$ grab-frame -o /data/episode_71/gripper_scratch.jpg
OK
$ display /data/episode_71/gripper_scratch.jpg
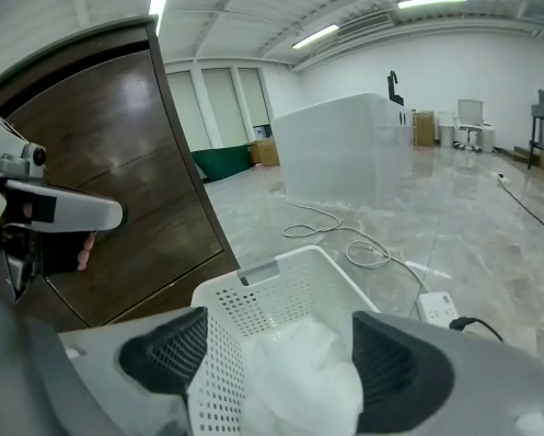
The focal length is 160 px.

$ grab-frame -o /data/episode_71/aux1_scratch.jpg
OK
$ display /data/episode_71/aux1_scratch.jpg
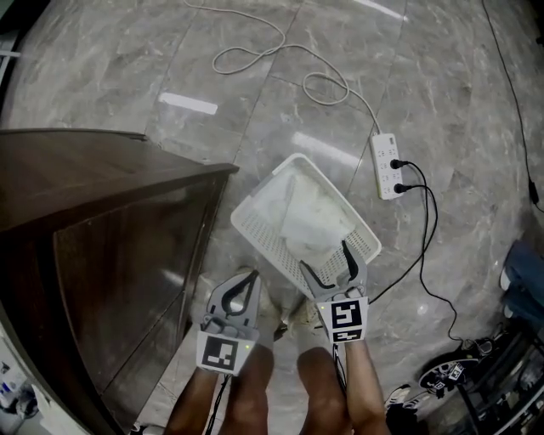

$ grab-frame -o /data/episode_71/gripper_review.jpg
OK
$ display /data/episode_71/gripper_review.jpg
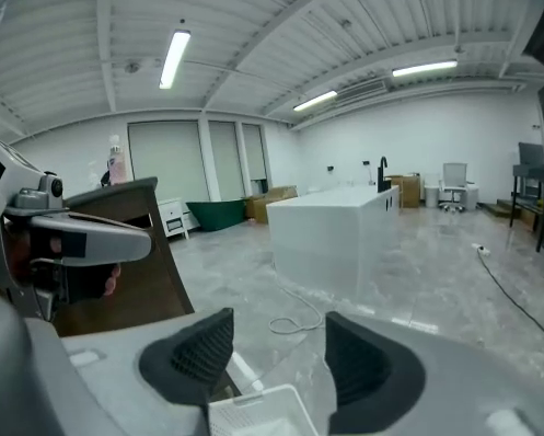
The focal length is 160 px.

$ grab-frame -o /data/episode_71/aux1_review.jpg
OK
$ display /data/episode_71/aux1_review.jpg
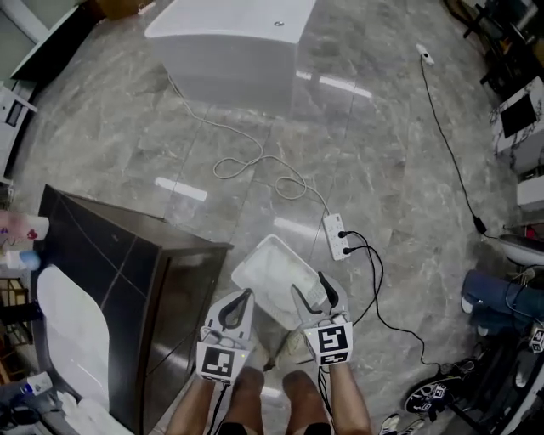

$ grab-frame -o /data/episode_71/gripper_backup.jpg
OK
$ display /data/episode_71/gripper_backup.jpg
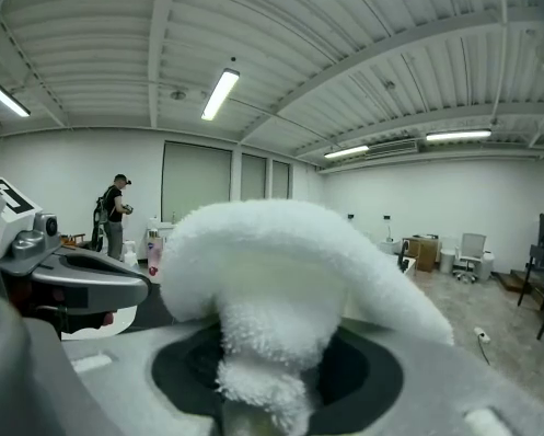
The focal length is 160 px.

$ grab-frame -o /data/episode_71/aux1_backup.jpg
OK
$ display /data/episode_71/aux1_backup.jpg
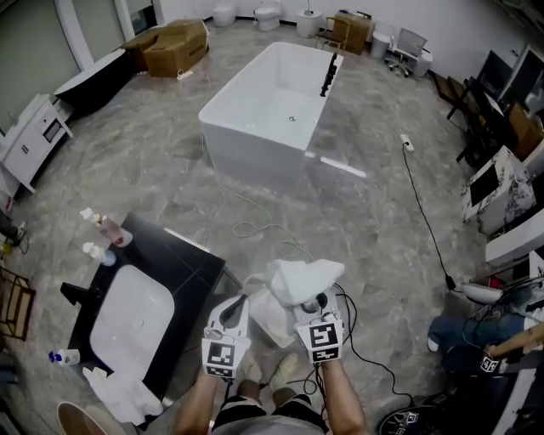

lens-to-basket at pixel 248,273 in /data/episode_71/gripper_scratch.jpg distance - 0.3 m
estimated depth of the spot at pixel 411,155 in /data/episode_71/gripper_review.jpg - 3.2 m
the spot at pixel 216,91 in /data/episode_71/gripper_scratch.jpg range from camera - 3.5 m
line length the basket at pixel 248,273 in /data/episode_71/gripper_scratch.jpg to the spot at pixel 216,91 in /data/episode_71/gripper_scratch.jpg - 4.7 m
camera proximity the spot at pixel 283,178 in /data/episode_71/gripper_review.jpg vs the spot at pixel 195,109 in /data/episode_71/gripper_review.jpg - the spot at pixel 195,109 in /data/episode_71/gripper_review.jpg
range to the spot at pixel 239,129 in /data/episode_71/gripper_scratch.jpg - 4.1 m
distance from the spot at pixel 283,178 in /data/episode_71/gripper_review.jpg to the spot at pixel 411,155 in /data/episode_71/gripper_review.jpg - 3.7 m
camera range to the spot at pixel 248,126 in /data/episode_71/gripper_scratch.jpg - 4.1 m
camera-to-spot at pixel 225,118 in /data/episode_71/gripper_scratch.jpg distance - 3.8 m
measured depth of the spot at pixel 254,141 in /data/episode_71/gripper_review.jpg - 4.8 m
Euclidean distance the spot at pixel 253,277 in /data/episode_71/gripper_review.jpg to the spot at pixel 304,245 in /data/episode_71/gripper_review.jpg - 0.6 m
